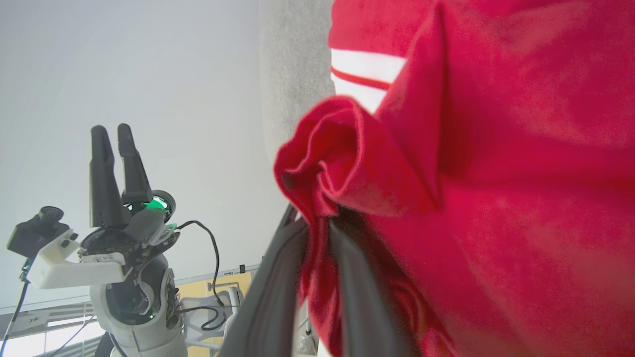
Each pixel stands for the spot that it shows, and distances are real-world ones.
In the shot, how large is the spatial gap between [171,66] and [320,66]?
1.870ft

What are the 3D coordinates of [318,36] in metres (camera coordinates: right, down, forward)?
(0.001, -0.110, 0.189)

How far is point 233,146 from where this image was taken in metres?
0.667

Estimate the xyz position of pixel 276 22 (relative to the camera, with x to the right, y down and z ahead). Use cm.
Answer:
(-4.9, -18.6, 28.9)

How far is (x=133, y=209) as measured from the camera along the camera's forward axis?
0.228m

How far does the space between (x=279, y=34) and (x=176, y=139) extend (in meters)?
0.489

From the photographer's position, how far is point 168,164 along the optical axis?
650mm

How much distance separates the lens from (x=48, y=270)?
0.177 m

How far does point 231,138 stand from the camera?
25.95 inches

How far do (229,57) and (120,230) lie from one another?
1.754 ft

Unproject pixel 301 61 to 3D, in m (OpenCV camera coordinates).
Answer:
(-0.014, -0.108, 0.226)

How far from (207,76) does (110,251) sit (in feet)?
1.764

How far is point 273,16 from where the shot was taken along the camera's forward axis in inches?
11.82

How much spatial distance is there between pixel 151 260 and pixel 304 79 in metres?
0.223

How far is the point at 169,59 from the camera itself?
1.918ft

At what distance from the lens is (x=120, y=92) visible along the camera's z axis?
580mm

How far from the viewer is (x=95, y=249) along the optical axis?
19.0cm
